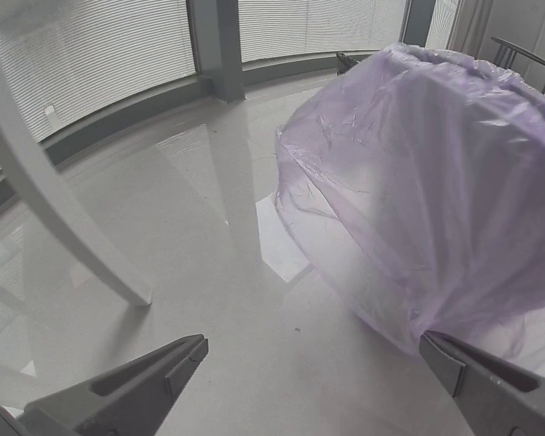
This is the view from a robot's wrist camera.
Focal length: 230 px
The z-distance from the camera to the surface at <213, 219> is 14.0 inches.
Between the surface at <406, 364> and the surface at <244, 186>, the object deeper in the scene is the surface at <244, 186>.
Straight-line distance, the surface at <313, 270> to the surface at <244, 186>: 7.8 inches.
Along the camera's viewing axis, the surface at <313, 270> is 11.2 inches out.
